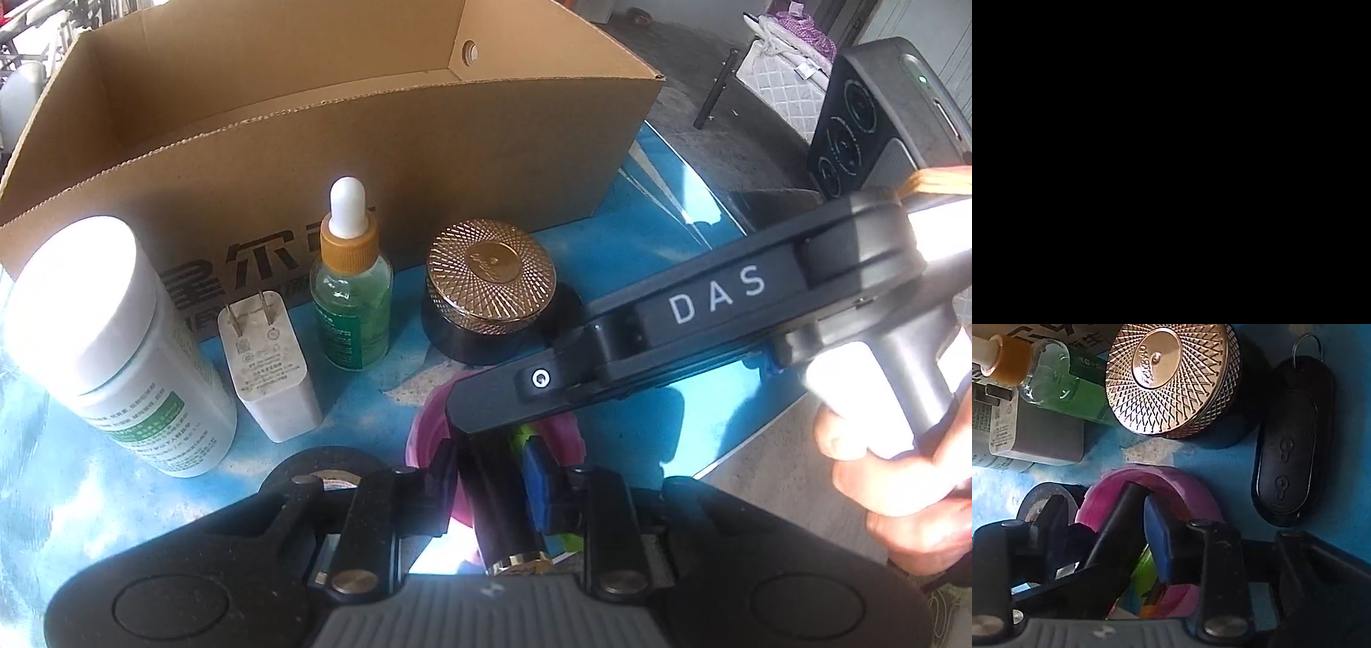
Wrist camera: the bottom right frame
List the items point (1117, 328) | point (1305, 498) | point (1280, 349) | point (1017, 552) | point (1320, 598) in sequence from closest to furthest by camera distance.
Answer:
point (1320, 598), point (1017, 552), point (1305, 498), point (1280, 349), point (1117, 328)

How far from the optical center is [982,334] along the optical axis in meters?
0.20

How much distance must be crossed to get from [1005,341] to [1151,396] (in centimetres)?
6.7

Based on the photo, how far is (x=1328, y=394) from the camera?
0.480 ft

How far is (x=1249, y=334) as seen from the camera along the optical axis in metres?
0.18

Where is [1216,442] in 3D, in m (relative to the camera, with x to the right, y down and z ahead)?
(0.019, -0.018, 0.173)

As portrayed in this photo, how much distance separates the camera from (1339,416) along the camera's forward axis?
154mm

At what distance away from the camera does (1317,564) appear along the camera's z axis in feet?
0.28

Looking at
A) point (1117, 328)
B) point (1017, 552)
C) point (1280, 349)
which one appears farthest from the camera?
point (1117, 328)

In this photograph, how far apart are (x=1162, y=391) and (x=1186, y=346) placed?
19 mm

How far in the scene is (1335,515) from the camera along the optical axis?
15.3 cm

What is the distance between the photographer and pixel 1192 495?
154 mm

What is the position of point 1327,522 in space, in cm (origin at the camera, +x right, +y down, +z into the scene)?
(6.1, 1.6, 15.4)

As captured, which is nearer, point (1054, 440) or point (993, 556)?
point (993, 556)

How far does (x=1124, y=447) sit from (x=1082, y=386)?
0.152 ft

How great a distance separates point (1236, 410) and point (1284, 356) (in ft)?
0.12

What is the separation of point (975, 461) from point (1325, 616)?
228 mm

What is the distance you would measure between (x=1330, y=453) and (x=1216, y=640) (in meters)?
0.11

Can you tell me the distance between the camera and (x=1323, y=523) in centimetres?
15.5

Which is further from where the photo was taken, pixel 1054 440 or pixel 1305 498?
pixel 1054 440

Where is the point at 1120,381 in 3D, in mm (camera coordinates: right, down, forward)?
(-20, -42, 162)

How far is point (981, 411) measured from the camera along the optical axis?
0.22 m

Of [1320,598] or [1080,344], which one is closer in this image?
[1320,598]
